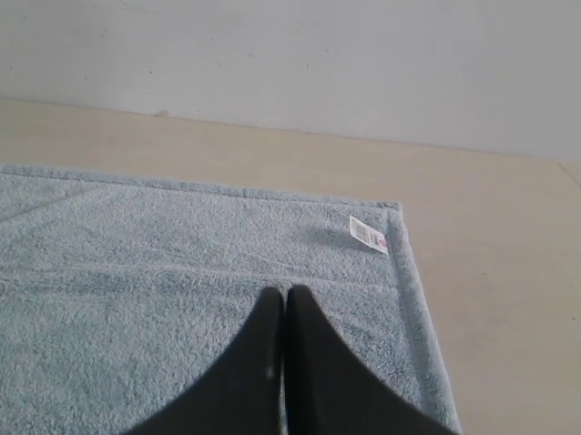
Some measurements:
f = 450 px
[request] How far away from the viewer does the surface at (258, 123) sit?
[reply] ~66.2 centimetres
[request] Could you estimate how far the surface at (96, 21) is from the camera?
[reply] ~58.7 centimetres
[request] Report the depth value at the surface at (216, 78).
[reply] ~62.3 centimetres
